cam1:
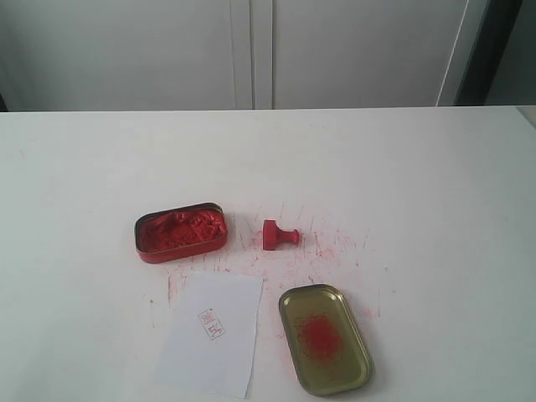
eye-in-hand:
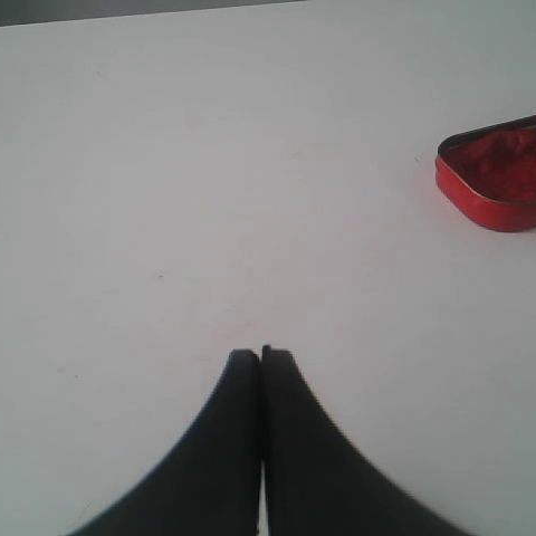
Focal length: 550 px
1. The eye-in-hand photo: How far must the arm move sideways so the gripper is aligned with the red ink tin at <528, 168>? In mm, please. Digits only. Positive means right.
205
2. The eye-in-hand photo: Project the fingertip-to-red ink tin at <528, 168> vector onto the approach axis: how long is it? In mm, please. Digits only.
306
